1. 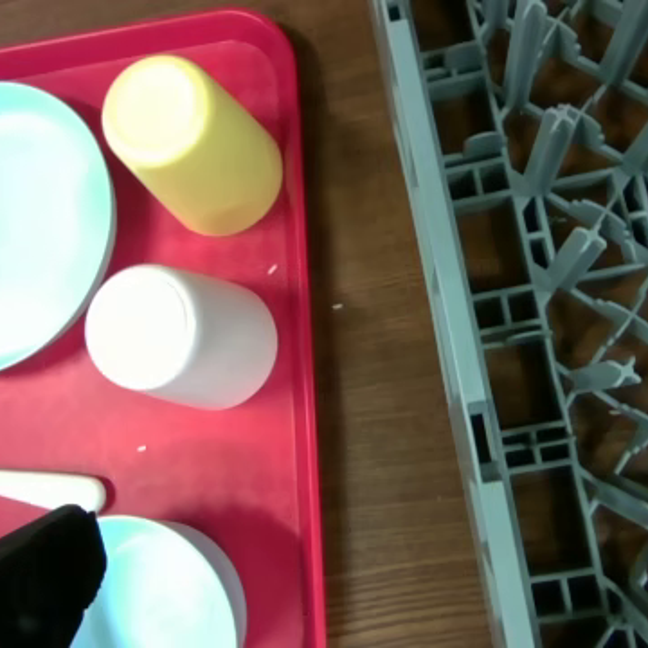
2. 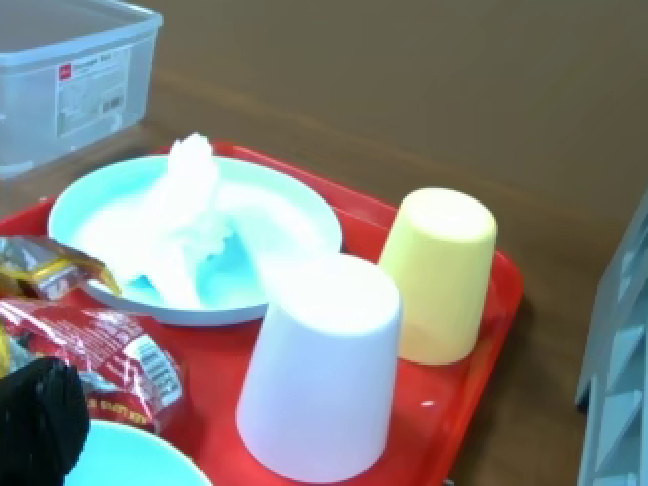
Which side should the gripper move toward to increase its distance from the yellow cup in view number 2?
left

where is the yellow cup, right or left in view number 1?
left

